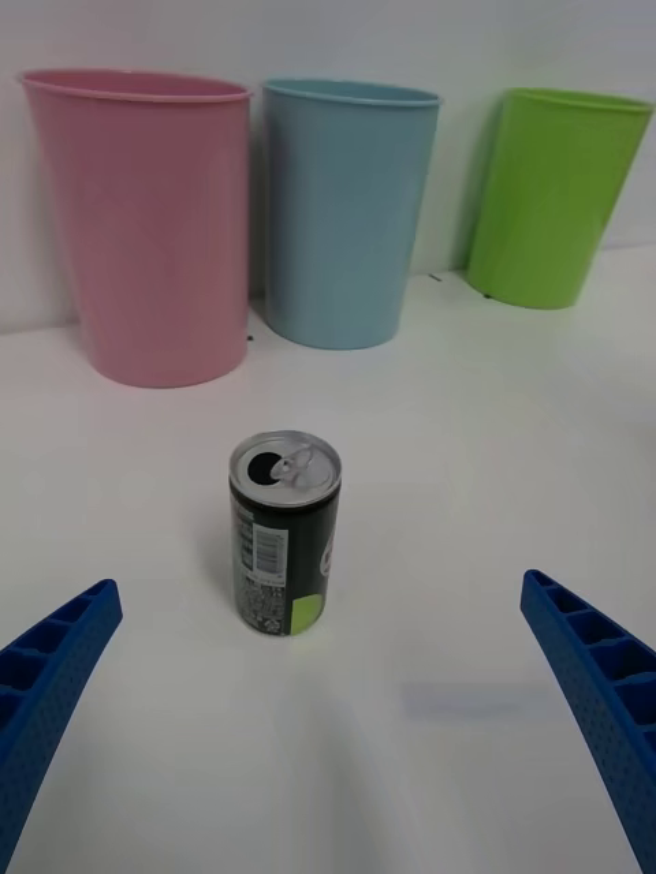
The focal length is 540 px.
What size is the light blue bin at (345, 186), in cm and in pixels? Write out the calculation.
Actual span ≈ 26.8 cm
Endpoints: (336, 348), (352, 83)
Span in the image = √((352 − 336)² + (348 − 83)²) = 265 px
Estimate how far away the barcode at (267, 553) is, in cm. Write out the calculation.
Actual span ≈ 1.6 cm
Endpoints: (253, 553), (286, 553)
Span in the image = 286 − 253 = 33 px
Distance = focal length × actual span / span in the image = 540 × 1.6 / 33 = 26.2 cm
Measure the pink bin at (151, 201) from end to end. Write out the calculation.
Actual span ≈ 26.6 cm
Endpoints: (130, 384), (136, 72)
Span in the image = √((136 − 130)² + (384 − 72)²) = 312 px
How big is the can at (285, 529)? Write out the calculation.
Actual span ≈ 11.2 cm
Endpoints: (285, 430), (285, 635)
Span in the image = 635 − 430 = 205 px
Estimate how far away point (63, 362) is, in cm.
50.0
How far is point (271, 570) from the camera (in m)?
0.257
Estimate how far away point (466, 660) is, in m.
0.288
